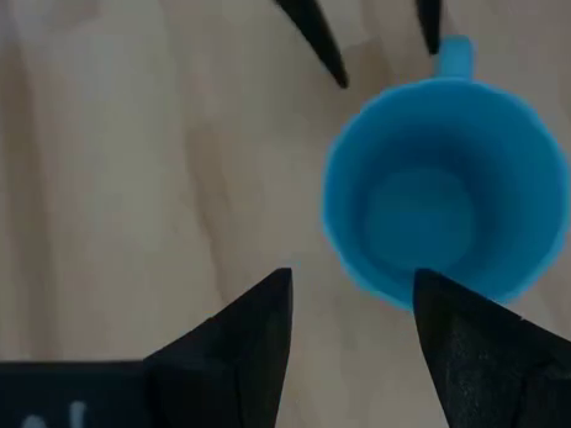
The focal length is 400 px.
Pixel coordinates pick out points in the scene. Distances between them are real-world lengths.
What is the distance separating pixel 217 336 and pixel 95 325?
23.5cm

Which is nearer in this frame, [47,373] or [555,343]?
[47,373]

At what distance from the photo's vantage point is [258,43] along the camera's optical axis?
0.887 ft

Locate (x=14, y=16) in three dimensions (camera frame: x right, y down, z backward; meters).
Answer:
(-0.203, -0.148, -0.321)

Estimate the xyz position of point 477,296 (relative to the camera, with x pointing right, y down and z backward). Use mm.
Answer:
(42, 18, -83)

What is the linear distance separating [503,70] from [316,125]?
0.387 ft

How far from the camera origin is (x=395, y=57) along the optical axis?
9.71 inches

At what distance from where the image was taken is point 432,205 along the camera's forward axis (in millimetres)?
228

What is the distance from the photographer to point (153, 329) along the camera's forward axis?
0.260 meters

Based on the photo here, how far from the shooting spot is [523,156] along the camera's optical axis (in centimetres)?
15.2

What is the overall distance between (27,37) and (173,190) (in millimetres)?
171

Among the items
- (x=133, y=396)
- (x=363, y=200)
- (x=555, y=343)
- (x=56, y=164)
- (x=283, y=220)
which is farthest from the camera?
(x=56, y=164)

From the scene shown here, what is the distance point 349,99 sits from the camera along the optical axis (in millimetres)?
250

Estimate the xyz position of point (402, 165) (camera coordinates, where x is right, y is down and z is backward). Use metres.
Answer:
(0.068, -0.028, -0.227)

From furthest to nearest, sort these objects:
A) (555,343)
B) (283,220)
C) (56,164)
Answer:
(56,164), (283,220), (555,343)

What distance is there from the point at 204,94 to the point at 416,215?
0.160m

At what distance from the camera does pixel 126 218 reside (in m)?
0.275

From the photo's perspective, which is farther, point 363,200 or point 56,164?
point 56,164

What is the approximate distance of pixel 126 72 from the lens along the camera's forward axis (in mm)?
291

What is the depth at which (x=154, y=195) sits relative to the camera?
273mm

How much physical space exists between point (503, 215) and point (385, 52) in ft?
0.425

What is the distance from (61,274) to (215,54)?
0.180m
